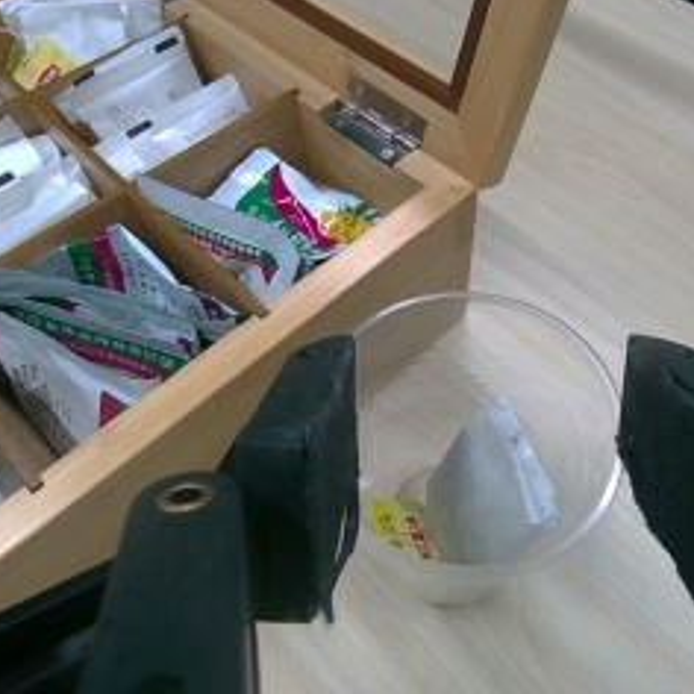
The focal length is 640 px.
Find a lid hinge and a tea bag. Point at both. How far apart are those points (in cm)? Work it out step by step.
Lid hinge: at (369, 113), depth ≈ 22.8 cm
Tea bag: at (489, 486), depth ≈ 18.1 cm
Offset in the image plane ≈ 12.9 cm
Depth offset = 22.8 − 18.1 = 4.7 cm
Total distance = √(offset in the image plane² + depth offset²) = √(12.9² + 4.7²) = 13.7 cm
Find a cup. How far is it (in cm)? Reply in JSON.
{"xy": [460, 348], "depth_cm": 17.9}
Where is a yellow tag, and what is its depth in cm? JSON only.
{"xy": [398, 513], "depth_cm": 21.5}
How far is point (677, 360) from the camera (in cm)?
9.0
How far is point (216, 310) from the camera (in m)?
0.182
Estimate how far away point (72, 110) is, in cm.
24.1
